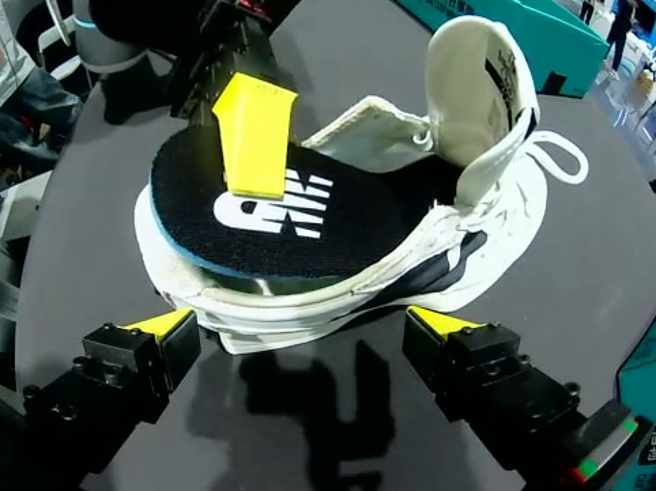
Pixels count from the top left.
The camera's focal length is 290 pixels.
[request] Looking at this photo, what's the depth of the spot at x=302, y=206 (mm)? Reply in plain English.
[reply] Roughly 106 millimetres from the viewpoint.
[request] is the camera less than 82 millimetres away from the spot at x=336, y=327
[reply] no
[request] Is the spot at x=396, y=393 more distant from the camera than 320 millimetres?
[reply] no
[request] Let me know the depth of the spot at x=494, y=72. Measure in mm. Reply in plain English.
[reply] 78 millimetres.
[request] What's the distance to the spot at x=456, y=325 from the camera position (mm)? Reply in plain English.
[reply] It's 92 millimetres away.
